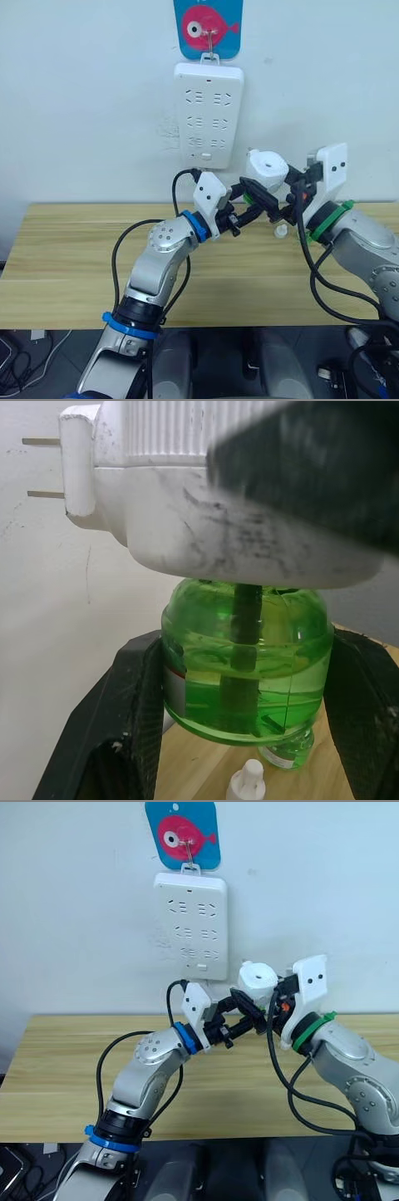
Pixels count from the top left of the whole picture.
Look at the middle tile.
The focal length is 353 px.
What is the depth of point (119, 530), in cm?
6.7
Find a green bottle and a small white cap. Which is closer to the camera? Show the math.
Green bottle: pixel (244, 666), depth ~ 7.2 cm
Small white cap: pixel (246, 789), depth ~ 25.2 cm
Depths: 7.2 < 25.2
Closer to the camera: green bottle
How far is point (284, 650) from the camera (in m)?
0.07
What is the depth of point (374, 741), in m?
0.06
